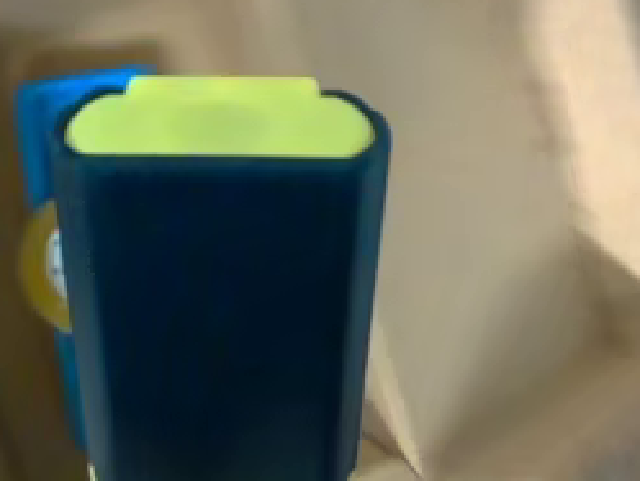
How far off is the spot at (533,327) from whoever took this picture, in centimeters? 30.6 centimeters
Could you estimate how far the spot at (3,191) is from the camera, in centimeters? 32.1 centimeters
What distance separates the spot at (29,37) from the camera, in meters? 0.318 meters
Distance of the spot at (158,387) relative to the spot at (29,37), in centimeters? 28.7 centimeters
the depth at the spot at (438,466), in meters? 0.261 meters
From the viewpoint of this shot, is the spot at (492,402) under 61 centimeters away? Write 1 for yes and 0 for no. 1
